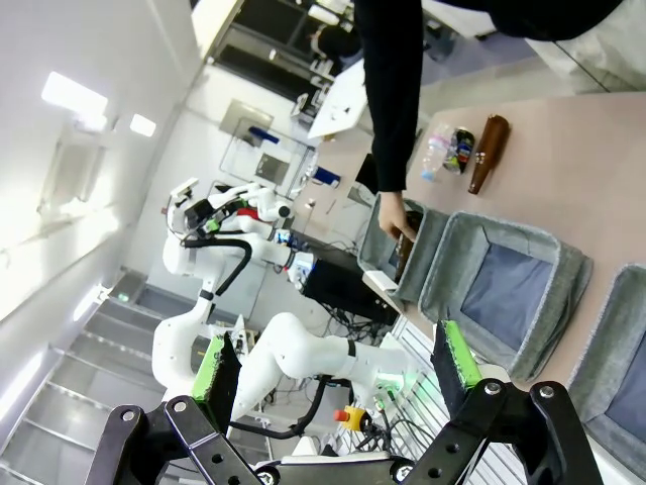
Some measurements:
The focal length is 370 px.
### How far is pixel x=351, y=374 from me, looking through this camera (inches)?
The camera is 38 inches from pixel x=351, y=374.

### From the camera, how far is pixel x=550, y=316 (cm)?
About 45 centimeters from the camera.

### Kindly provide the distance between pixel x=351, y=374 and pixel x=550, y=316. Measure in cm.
Just about 63 centimeters.

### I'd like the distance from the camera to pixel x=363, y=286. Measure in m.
Estimated at 2.02 meters.

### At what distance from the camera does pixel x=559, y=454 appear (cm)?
Approximately 7 centimeters.

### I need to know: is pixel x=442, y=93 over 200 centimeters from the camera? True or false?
true

